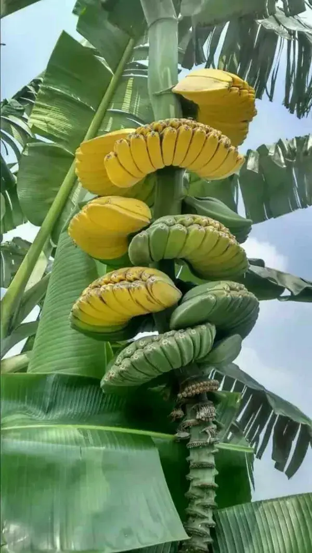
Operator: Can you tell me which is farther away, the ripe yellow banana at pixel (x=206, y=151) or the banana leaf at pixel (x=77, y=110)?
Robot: banana leaf
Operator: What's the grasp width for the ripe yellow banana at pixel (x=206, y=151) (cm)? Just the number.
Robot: 3.1
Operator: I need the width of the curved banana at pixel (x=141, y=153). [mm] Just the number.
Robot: 37
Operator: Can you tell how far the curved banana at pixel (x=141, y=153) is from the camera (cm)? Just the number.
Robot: 181.7
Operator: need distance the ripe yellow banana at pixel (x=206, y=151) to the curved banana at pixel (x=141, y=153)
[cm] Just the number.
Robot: 15.1
